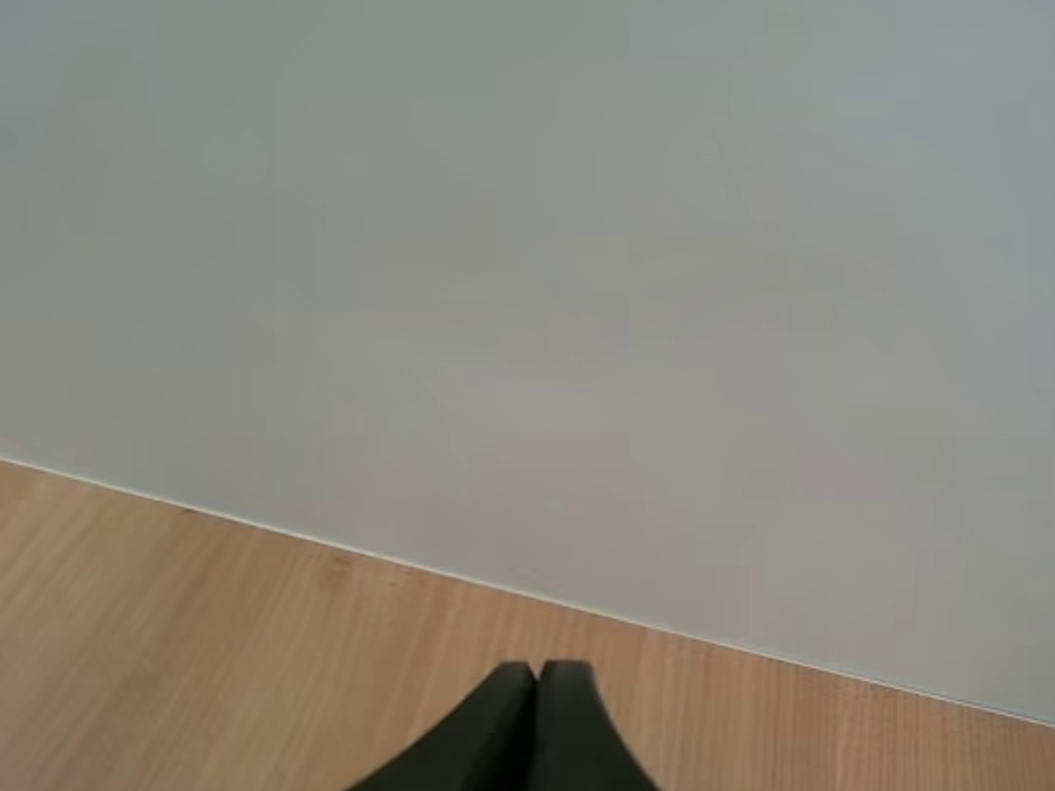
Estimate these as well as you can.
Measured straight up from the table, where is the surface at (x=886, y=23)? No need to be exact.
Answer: The surface at (x=886, y=23) is 244 millimeters above the table.
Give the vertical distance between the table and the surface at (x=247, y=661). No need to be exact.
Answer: The surface at (x=247, y=661) is 0 millimeters above the table.
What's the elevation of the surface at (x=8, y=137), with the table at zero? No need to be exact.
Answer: Measured up from the table, the surface at (x=8, y=137) is at 164 millimeters.
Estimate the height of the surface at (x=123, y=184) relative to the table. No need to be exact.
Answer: Relative to the table, the height of the surface at (x=123, y=184) is 159 millimeters.
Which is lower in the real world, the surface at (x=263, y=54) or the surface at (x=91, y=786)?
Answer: The one that's lower is the surface at (x=91, y=786).
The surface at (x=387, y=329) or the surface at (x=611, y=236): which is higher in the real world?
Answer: Of the surface at (x=387, y=329) and the surface at (x=611, y=236), the surface at (x=611, y=236) is higher.
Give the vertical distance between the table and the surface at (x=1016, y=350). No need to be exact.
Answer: Measured up from the table, the surface at (x=1016, y=350) is at 178 millimeters.
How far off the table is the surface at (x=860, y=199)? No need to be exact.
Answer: The surface at (x=860, y=199) is 207 millimeters above the table.
